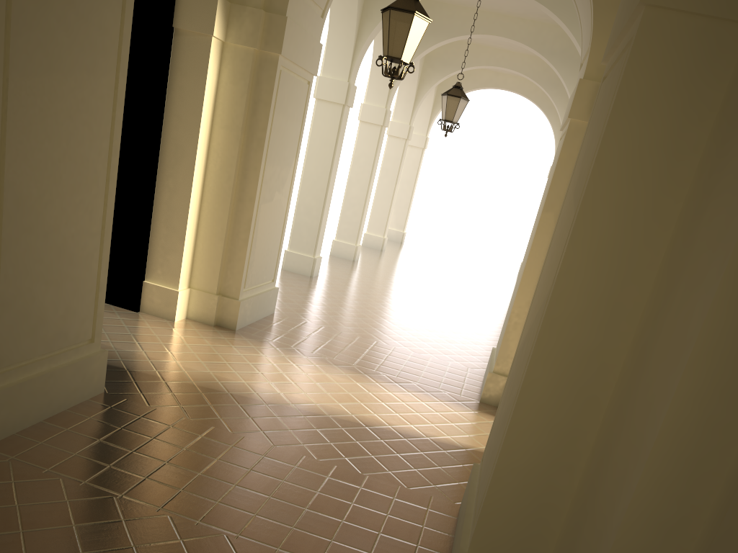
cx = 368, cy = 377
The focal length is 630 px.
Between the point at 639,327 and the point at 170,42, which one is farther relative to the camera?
the point at 170,42

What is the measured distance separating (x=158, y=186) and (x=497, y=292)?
11760mm

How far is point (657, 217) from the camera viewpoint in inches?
128

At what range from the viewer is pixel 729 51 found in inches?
118

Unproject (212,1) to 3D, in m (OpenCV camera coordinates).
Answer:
(-1.83, -4.38, 7.35)

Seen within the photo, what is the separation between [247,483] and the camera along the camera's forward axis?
503 centimetres

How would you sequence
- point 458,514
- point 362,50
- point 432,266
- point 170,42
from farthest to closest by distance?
1. point 432,266
2. point 362,50
3. point 170,42
4. point 458,514

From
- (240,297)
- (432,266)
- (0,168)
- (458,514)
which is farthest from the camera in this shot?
(432,266)

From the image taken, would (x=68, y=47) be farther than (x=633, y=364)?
Yes

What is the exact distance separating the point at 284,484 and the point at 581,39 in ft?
22.8

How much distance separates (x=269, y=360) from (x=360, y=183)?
33.5 ft

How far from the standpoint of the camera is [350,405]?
7.13m

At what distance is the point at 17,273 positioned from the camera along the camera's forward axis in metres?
4.56

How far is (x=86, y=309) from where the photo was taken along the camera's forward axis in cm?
546

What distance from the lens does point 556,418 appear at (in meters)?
3.65

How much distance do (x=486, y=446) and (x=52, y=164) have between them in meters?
3.91

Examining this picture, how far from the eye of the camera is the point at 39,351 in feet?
16.5

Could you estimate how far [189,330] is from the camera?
27.4 ft

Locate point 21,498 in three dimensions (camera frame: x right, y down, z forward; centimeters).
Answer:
(-231, 81, 419)

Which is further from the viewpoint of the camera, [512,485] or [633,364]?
[512,485]

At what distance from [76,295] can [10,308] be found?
74 cm

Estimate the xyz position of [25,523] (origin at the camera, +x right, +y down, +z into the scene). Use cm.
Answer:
(-216, 92, 397)

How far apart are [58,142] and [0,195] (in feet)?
2.09
